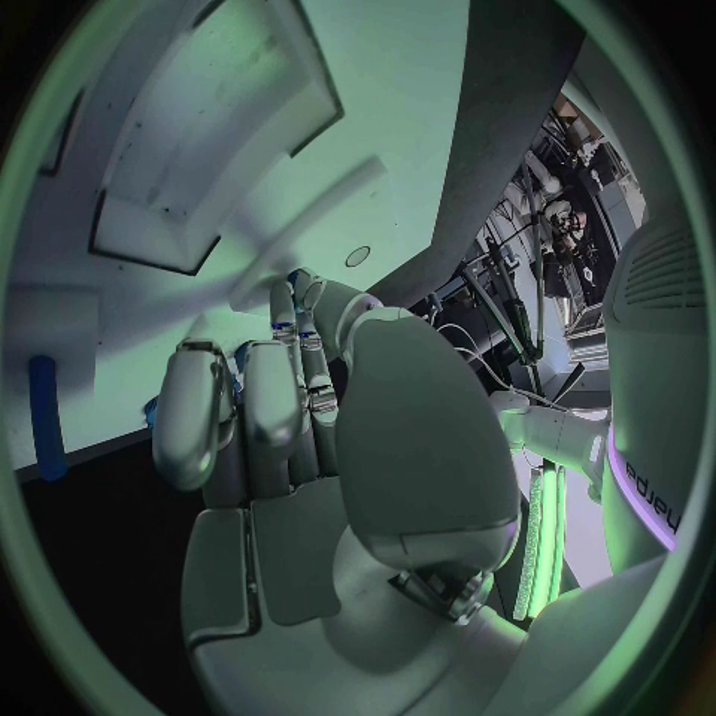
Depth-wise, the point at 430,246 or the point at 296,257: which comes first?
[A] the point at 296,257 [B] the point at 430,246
A
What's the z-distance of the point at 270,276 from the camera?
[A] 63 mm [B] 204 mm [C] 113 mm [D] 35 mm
C
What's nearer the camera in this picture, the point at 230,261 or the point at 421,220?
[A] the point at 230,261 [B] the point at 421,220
A
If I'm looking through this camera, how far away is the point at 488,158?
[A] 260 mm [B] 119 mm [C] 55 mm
B
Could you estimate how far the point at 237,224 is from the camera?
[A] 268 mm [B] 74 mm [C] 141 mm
B
